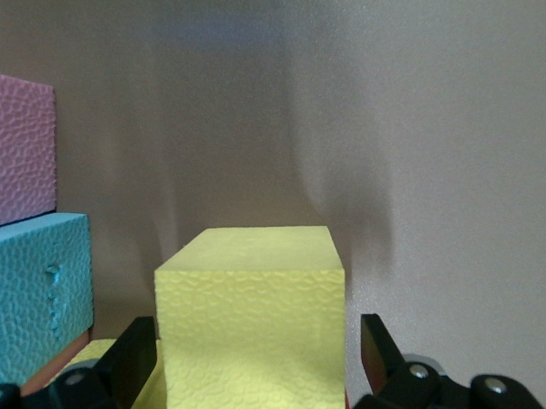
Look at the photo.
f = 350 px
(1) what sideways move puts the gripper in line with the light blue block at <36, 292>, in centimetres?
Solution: Left: 8.9 cm
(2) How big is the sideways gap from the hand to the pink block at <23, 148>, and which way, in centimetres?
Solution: Left: 10.1 cm
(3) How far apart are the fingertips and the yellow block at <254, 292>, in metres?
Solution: 0.063 m
